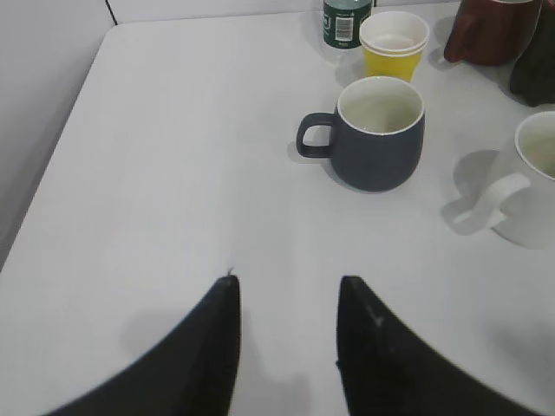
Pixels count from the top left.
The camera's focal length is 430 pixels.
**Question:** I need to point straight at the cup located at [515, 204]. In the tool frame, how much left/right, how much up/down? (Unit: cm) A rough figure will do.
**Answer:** 19 cm to the right, 6 cm down

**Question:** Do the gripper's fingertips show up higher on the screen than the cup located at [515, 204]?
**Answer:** no

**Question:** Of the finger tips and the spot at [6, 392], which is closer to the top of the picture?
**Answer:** the finger tips

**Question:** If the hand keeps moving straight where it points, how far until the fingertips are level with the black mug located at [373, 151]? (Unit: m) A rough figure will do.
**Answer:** 0.26 m

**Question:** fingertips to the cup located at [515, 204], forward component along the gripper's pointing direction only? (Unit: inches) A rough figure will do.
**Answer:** 9 in

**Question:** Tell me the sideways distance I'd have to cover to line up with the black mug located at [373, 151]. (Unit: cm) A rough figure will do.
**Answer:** 8 cm to the right

